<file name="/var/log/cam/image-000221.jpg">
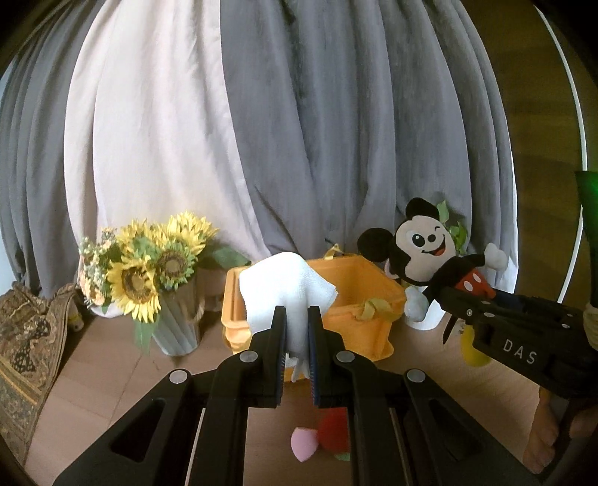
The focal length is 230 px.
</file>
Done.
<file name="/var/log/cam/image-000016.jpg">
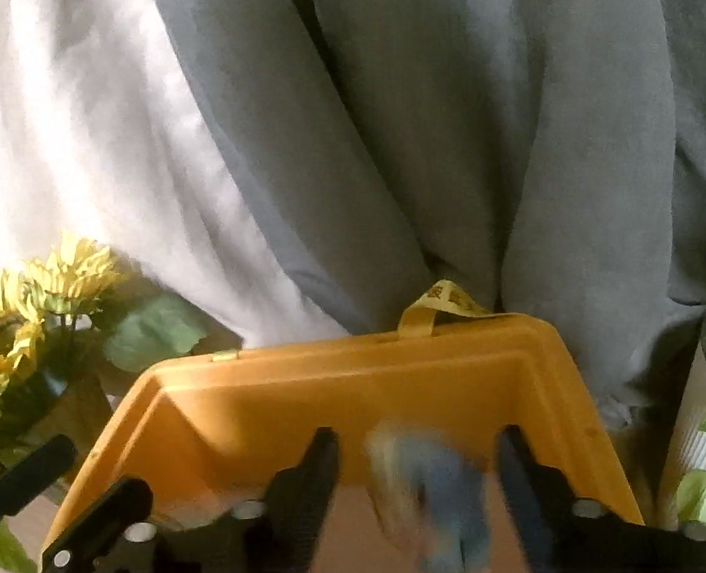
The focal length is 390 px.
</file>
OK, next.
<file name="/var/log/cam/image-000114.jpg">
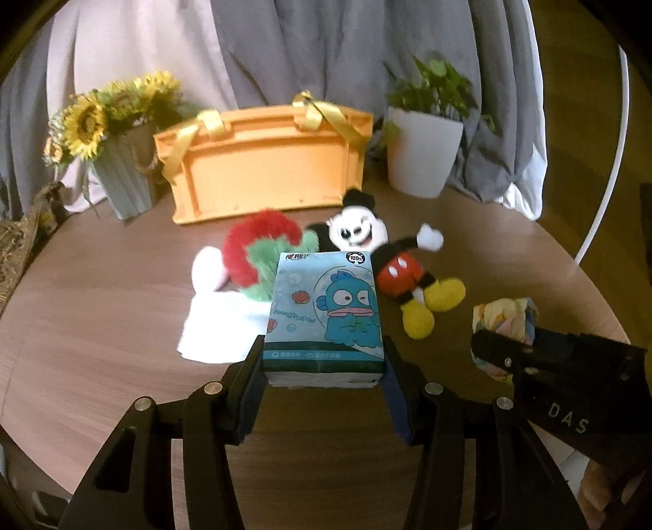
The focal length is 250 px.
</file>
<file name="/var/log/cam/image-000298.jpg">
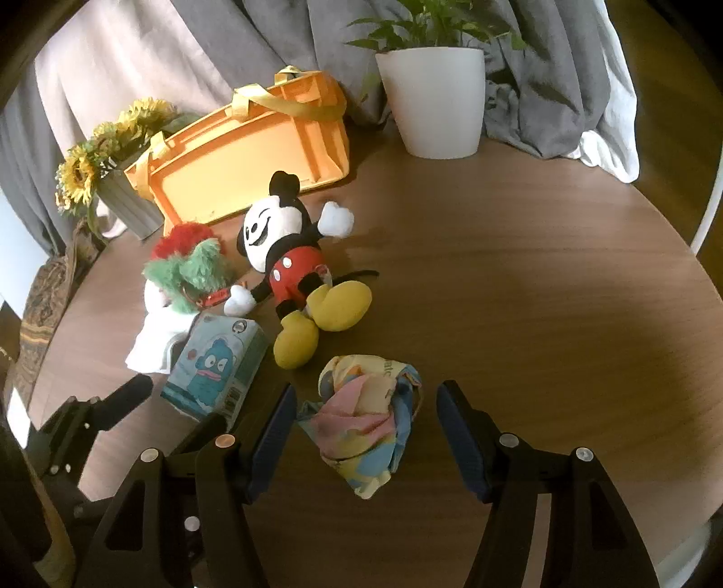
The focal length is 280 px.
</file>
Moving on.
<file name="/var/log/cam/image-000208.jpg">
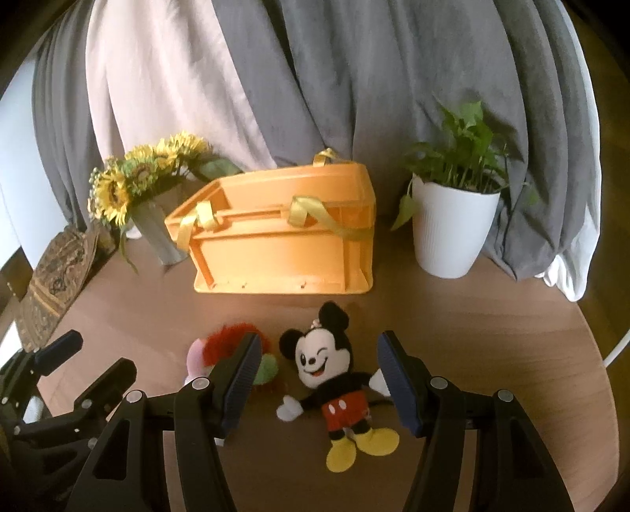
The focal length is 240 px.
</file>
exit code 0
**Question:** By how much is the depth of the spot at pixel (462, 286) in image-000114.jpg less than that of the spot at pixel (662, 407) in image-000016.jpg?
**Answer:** 0.049 meters

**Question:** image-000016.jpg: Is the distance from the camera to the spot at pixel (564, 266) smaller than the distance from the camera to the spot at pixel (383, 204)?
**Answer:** yes

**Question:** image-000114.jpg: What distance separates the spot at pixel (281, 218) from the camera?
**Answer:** 0.214 meters

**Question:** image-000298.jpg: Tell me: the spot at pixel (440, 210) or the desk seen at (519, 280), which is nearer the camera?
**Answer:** the desk seen at (519, 280)

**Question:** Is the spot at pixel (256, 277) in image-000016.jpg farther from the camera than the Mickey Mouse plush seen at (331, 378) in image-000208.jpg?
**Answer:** yes

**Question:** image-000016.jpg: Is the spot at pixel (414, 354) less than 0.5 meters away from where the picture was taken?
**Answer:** yes

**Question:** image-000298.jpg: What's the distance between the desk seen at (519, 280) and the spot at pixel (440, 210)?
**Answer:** 0.106 meters

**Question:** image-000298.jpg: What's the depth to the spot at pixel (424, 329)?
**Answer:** 0.166 meters

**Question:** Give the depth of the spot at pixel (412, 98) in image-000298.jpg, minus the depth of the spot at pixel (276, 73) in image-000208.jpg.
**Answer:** -0.059 meters

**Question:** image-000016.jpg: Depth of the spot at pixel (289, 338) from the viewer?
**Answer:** 0.343 meters

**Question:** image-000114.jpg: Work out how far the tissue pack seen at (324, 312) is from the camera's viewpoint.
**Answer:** 0.111 meters

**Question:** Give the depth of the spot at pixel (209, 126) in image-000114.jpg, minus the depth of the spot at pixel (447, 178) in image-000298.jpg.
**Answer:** -0.050 meters

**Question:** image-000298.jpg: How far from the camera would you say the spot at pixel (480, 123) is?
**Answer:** 0.277 meters

